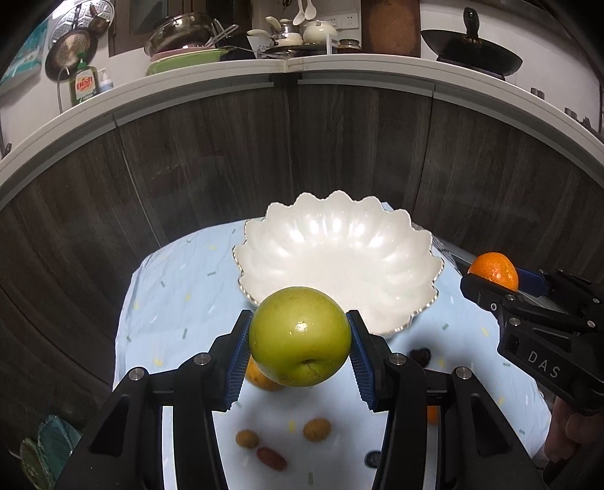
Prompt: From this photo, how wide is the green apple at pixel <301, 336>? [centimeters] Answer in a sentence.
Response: A grasp on the green apple at pixel <301, 336> requires a jaw opening of about 4.3 centimeters.

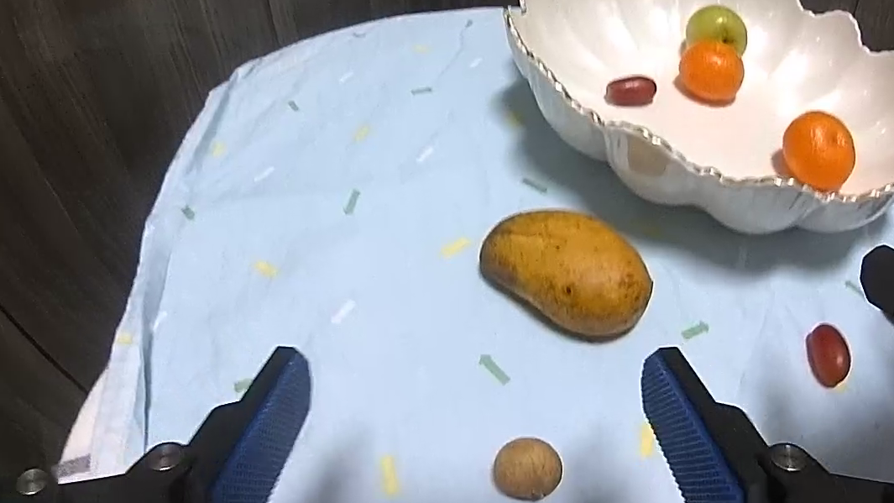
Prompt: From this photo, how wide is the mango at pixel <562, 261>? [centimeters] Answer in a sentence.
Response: A grasp on the mango at pixel <562, 261> requires a jaw opening of about 4.5 centimeters.

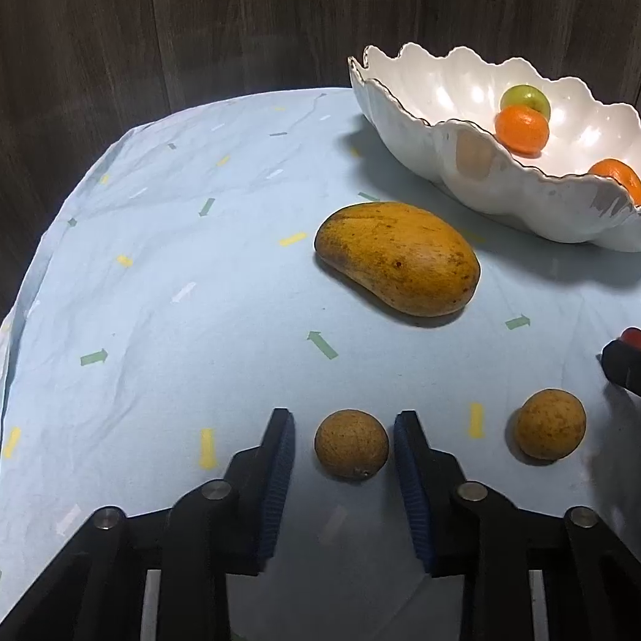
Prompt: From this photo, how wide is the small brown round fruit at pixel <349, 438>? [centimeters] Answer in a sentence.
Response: A grasp on the small brown round fruit at pixel <349, 438> requires a jaw opening of about 2.2 centimeters.

